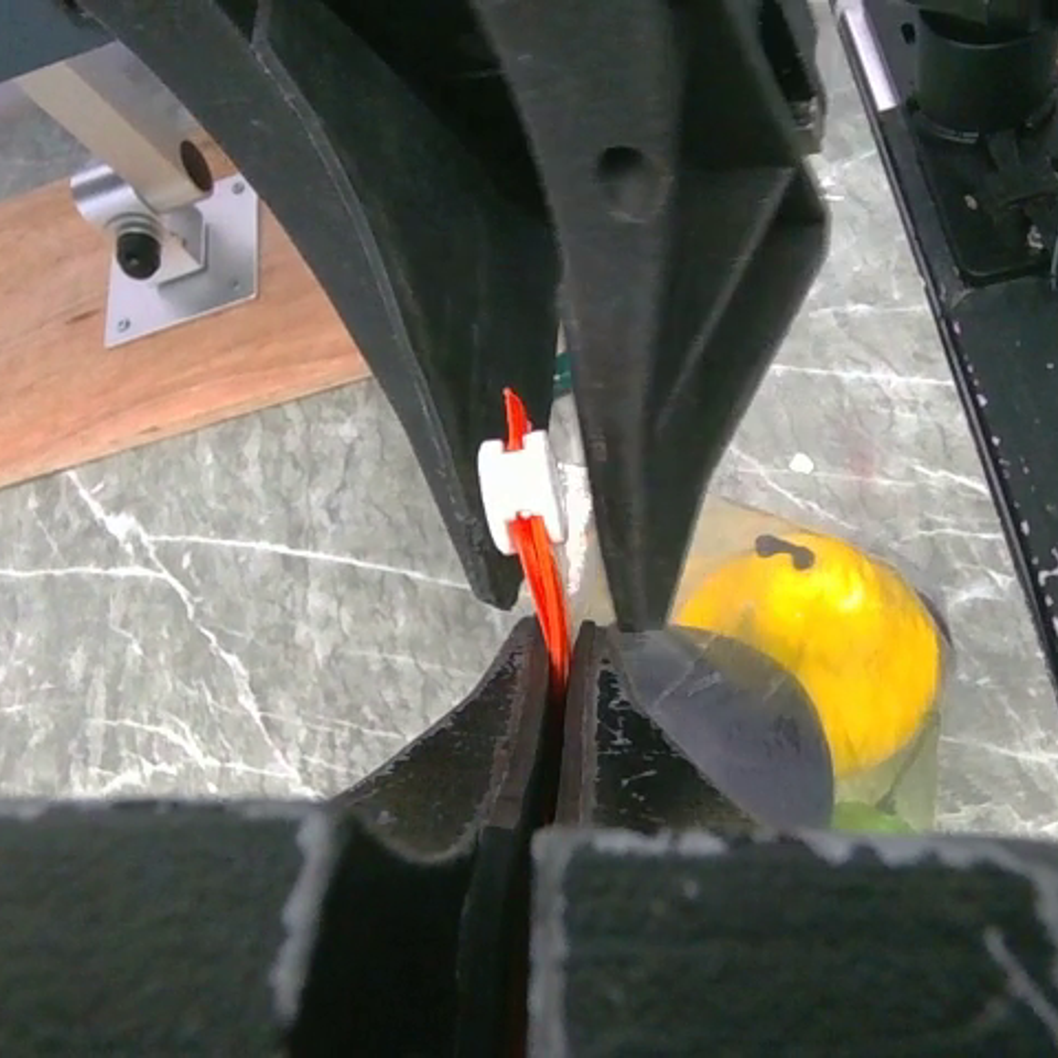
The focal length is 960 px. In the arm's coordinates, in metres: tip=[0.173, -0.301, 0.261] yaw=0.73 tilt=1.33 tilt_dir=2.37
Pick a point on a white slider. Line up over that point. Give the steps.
White slider: at (519, 490)
Where the gripper would land: (783, 842)
Error right in the picture ≈ -0.005 m
Error up in the picture ≈ 0.022 m
Picture right, in the arm's axes = (cos(yaw), sin(yaw)) = (cos(0.73), sin(0.73)) = (0.745, 0.667)
Picture up, in the arm's axes = (-sin(yaw), cos(yaw)) = (-0.667, 0.745)
Move = error right · picture right + error up · picture up = -0.005 · (0.745, 0.667) + 0.022 · (-0.667, 0.745) = (-0.018, 0.013) m
Target = tip + move = (0.173, -0.301) + (-0.018, 0.013) = (0.155, -0.288) m
Length of the move = √((-0.018)² + 0.013²) = 0.022 m
Already lined up (within 0.02 m)? 0.022 ≥ 0.02, so no
